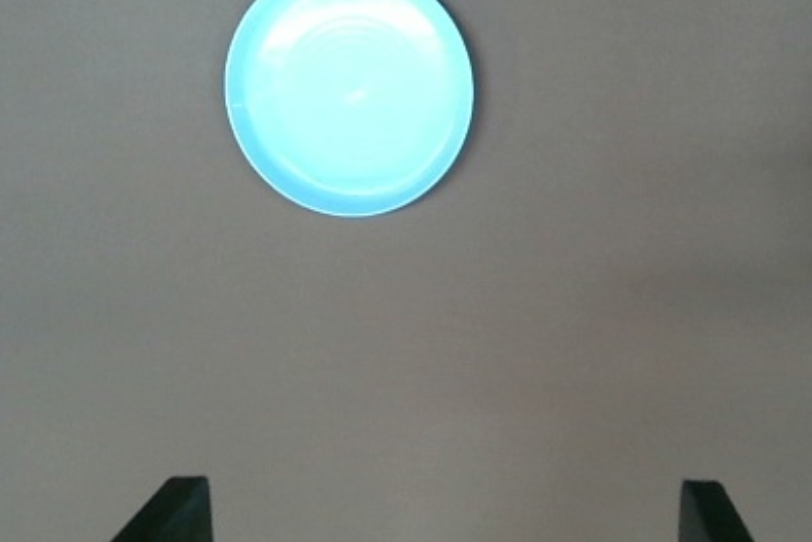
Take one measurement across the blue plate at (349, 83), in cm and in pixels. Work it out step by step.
Actual span ≈ 18.4 cm
Opposite edges: (226, 89), (472, 89)
Span in the image = 472 − 226 = 246 px
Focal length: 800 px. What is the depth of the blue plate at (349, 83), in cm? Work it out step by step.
Distance from the camera = focal length × actual span / span in the image = 800 × 18.4 / 246 = 59.8 cm
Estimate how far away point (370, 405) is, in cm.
64.9
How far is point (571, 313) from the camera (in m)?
0.62
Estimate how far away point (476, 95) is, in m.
0.59
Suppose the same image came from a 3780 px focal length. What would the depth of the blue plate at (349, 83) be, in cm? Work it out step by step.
Distance from the camera = focal length × actual span / span in the image = 3780 × 18.4 / 246 = 282.7 cm
